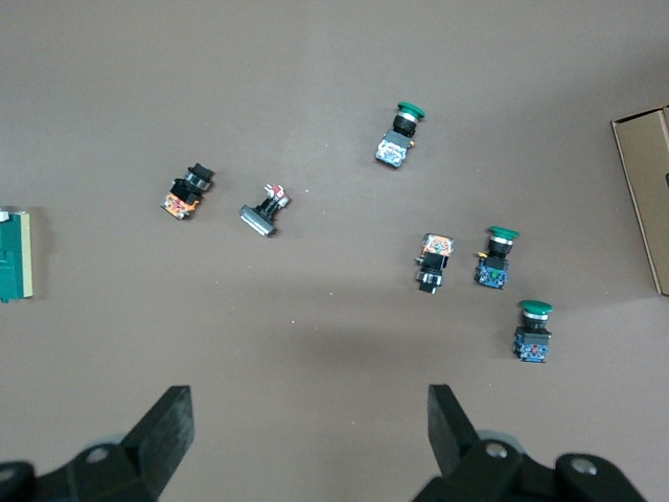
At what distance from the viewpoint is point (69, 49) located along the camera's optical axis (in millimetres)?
550

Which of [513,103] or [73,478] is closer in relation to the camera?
[73,478]

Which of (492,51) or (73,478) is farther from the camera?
(492,51)

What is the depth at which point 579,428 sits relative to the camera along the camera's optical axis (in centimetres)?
56.0

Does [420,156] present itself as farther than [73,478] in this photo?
Yes

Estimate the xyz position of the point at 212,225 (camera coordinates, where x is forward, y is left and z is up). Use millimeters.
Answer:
(561, 173, 38)

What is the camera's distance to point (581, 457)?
0.327ft

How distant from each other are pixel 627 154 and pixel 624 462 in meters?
0.423

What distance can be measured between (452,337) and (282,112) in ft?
1.259

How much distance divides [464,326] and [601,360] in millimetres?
193

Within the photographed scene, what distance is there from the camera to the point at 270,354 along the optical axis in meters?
0.574

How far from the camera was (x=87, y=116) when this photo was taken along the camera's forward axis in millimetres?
557

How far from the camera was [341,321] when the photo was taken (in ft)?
1.851

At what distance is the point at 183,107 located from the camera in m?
0.549

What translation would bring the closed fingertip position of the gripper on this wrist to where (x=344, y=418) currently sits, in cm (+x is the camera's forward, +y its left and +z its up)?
(41.4, -2.1, -17.8)

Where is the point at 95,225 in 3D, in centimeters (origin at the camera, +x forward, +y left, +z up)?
(57.0, 34.3, 3.9)

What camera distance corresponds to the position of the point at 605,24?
0.511 m

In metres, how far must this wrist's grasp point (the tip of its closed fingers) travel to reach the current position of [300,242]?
0.402

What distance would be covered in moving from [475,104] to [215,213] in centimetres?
37.8

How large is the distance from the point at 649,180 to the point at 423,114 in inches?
11.28

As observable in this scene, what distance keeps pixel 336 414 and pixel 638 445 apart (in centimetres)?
42.1

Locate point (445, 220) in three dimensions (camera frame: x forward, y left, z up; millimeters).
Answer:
(544, -146, 44)

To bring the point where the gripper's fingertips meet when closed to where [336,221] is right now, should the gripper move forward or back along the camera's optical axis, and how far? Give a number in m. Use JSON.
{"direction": "forward", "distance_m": 0.388}

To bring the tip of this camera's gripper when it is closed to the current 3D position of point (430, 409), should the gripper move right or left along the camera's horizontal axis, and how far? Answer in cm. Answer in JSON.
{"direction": "right", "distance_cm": 4.5}

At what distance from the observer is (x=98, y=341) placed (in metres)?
0.587
